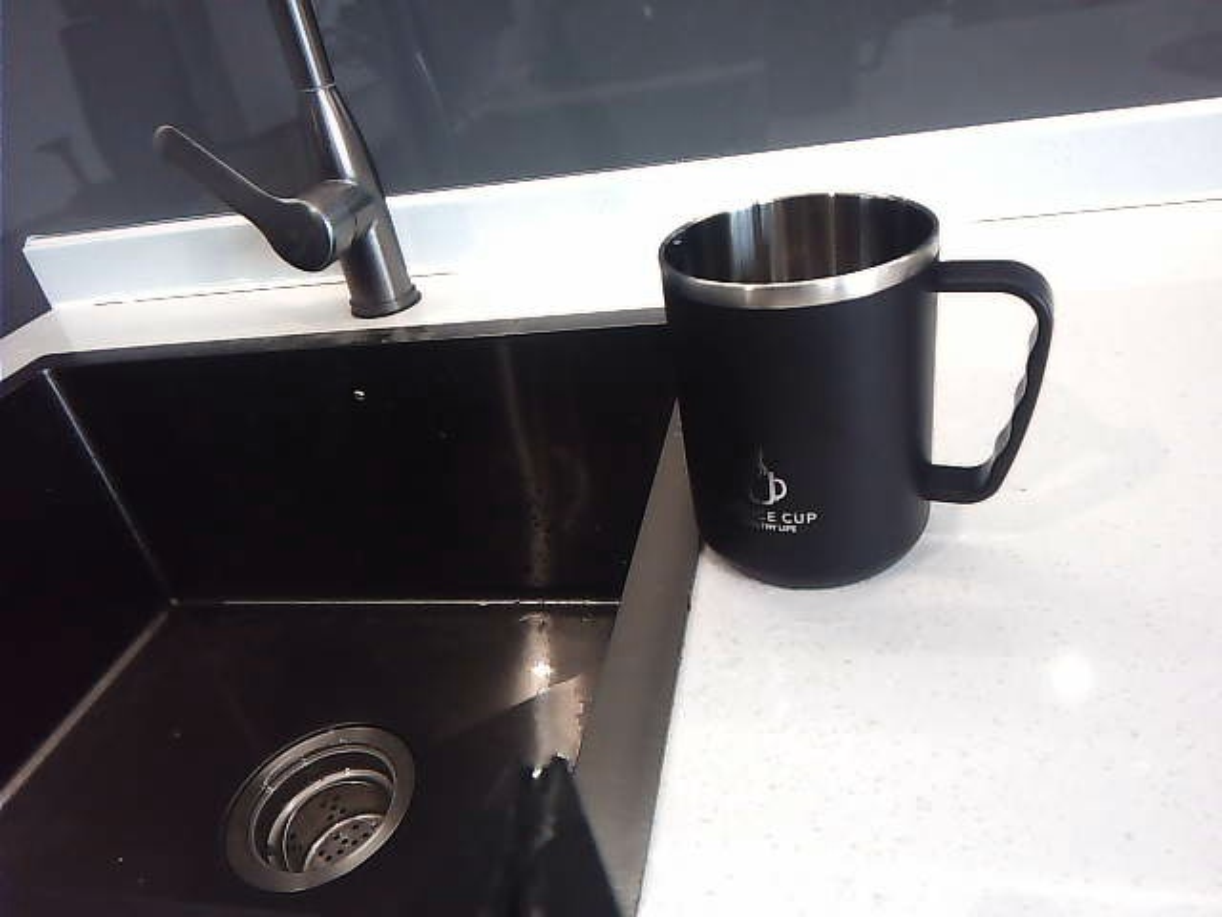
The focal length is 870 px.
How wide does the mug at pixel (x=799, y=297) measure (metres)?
0.109 m

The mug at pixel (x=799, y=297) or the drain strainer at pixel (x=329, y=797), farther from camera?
the drain strainer

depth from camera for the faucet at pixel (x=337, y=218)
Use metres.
0.524 m

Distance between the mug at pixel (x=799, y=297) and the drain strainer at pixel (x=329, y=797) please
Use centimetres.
37.0 cm

